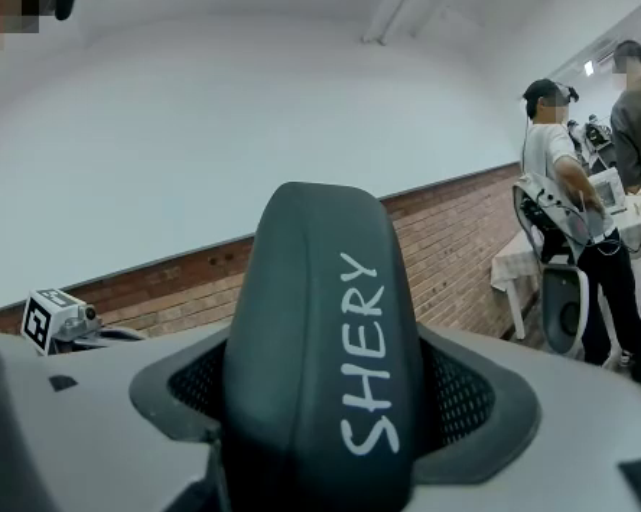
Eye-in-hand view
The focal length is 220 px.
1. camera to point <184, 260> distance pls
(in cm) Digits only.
93.2
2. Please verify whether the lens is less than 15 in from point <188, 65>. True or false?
False.
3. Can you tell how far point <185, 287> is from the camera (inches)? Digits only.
36.3
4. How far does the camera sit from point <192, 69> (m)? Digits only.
0.869
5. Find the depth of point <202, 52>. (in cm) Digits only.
88.9
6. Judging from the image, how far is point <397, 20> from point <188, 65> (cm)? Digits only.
168.4
